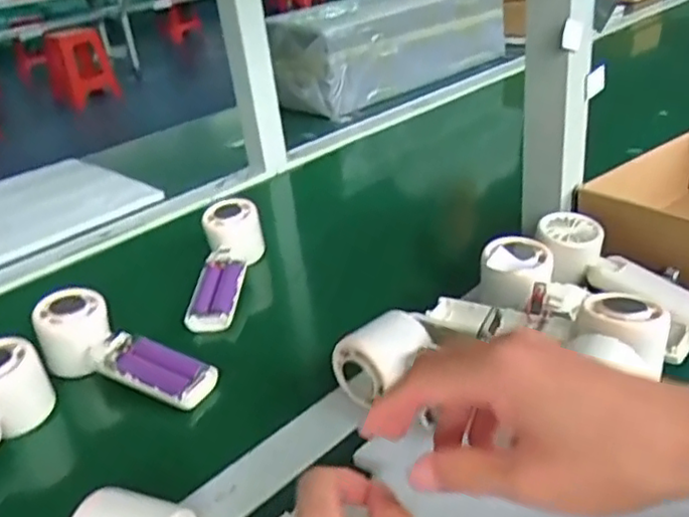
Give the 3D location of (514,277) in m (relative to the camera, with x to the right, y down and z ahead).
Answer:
(0.133, 0.015, 0.520)

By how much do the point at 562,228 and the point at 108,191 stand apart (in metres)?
0.603

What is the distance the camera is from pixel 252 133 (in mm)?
897

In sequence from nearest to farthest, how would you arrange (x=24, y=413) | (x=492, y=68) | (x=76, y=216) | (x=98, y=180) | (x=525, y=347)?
(x=525, y=347)
(x=24, y=413)
(x=76, y=216)
(x=98, y=180)
(x=492, y=68)

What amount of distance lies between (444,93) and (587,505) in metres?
1.059

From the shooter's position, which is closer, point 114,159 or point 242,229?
point 242,229

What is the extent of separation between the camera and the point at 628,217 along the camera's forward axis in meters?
0.548

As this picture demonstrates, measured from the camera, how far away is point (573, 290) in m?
0.526

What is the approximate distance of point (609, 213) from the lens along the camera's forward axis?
556mm

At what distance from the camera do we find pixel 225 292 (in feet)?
2.003

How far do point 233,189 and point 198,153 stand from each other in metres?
0.276

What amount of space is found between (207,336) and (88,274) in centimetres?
20.0

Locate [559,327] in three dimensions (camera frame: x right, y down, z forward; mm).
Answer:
(151, 48, 463)

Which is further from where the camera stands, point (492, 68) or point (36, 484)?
point (492, 68)

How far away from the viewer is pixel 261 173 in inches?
35.84

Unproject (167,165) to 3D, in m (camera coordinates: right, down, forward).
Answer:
(-0.315, -0.165, 1.177)

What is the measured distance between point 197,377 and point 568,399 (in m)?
0.331

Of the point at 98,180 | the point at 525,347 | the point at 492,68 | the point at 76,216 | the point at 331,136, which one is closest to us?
the point at 525,347

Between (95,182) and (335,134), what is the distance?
0.387 meters

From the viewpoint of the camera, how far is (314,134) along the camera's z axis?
105.2 cm

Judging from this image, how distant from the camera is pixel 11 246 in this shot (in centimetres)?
79.3

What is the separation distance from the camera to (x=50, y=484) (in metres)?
0.522

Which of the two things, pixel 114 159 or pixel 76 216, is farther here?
pixel 114 159
